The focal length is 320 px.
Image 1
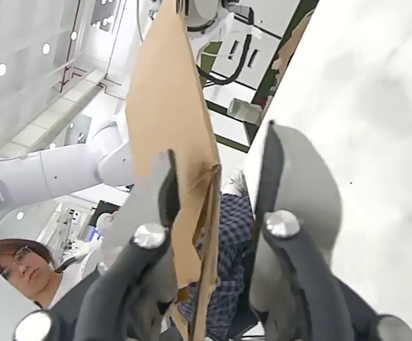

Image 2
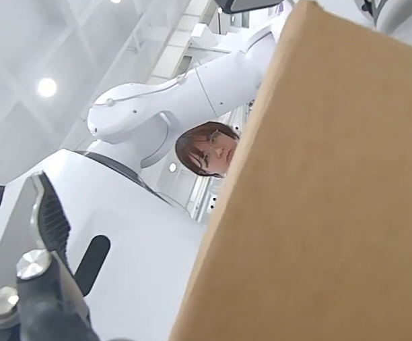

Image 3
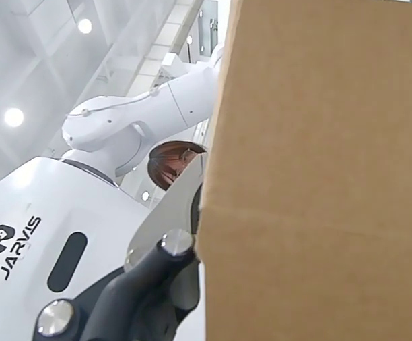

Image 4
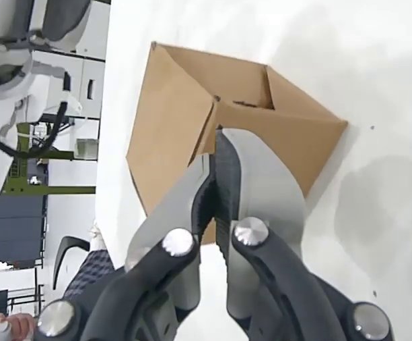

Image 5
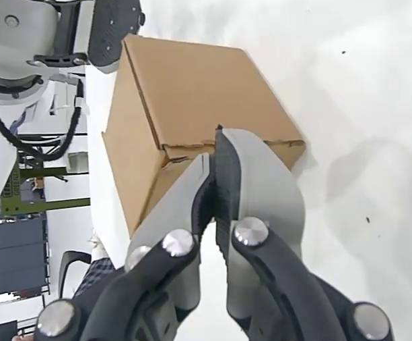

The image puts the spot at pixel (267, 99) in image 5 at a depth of 0.18 m.
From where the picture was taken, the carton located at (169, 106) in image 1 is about 0.17 m away.
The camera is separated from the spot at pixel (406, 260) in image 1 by 0.27 m.
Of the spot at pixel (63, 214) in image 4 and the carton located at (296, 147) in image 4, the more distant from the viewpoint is the spot at pixel (63, 214) in image 4.
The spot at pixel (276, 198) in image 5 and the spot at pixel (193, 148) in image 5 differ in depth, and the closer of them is the spot at pixel (276, 198) in image 5.
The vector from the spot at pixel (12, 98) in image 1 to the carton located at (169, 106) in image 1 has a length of 6.93 m.
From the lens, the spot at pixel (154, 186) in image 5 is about 0.15 m away.
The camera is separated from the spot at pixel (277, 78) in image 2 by 0.06 m.
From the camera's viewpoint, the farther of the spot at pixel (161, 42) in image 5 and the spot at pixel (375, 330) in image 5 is the spot at pixel (161, 42) in image 5.
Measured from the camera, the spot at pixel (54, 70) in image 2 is 4.45 m away.
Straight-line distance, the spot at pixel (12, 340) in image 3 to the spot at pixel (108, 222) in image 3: 0.16 m.
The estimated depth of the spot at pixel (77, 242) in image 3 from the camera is 0.40 m.
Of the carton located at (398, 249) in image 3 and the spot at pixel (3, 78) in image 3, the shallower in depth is the carton located at (398, 249) in image 3.
